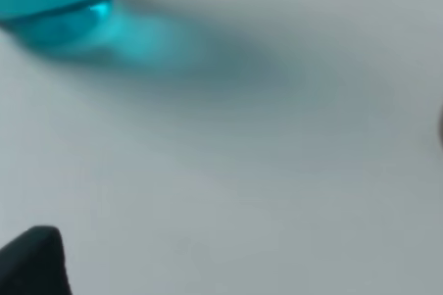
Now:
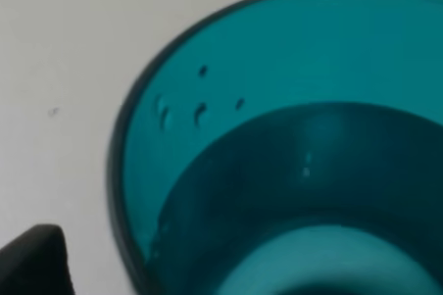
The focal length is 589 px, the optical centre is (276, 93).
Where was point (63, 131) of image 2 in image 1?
out of view
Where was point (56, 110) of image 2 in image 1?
out of view
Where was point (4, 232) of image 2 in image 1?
out of view
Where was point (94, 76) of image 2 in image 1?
out of view
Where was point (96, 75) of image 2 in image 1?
out of view
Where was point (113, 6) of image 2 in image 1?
out of view
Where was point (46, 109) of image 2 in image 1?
out of view
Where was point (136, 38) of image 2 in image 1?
out of view
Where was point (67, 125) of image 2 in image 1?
out of view
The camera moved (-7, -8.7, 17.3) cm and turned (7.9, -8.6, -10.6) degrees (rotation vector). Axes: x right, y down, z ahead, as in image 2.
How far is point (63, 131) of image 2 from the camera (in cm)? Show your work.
Match in image 1: out of view, so can't triangulate
Depth: about 19.0 cm
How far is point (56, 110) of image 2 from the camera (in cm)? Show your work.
Match in image 1: out of view, so can't triangulate
Depth: about 19.7 cm
